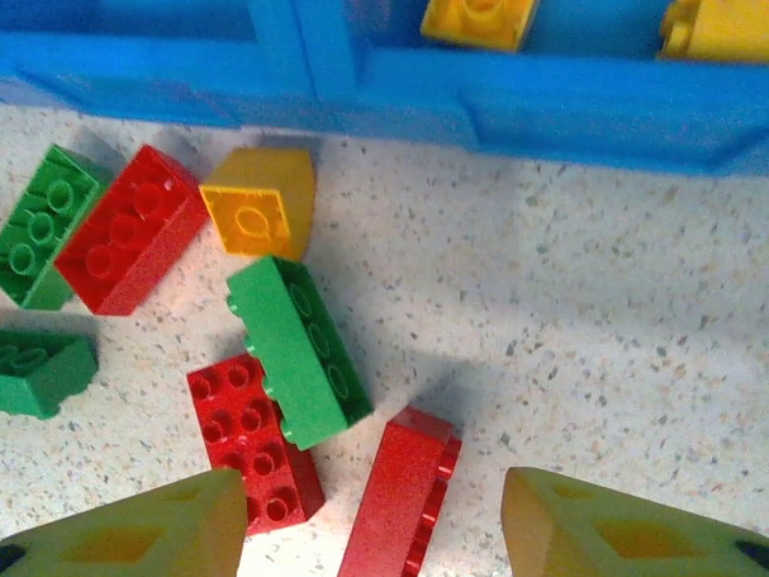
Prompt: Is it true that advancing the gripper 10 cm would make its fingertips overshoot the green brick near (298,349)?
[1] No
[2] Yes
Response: 2

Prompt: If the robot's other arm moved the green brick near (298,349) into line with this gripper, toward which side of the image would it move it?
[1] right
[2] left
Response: 1

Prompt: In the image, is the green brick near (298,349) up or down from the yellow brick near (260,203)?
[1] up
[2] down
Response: 2

